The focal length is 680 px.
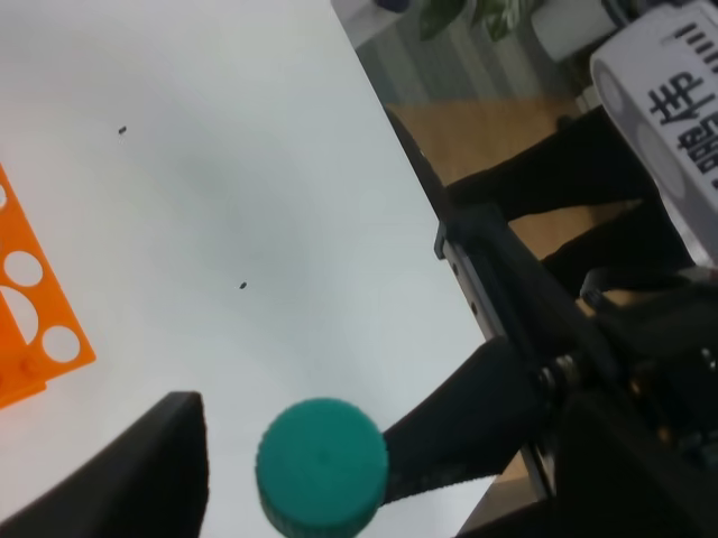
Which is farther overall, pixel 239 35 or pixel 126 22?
pixel 239 35

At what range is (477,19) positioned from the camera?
1.718 m

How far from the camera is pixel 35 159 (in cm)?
37.7

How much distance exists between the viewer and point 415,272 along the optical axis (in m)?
0.644

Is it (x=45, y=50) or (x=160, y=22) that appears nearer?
(x=45, y=50)

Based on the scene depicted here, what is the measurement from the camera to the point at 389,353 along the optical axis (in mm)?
563

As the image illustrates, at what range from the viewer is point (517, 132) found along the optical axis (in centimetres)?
299.2

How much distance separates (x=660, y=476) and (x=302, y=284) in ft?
1.409

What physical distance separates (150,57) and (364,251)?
0.228 m

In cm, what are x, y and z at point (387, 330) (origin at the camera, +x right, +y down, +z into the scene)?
(1.9, 4.8, 57.3)

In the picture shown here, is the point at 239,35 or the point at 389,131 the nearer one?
the point at 239,35

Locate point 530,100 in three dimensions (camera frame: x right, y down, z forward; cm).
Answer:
(79.8, -84.0, 331.6)

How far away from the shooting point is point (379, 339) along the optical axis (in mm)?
559

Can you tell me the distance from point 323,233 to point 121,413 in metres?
0.240

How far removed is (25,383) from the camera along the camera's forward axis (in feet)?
0.945

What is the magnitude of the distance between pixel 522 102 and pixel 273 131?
2.859 meters

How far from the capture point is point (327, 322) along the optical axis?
516 mm

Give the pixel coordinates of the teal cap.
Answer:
(323, 465)
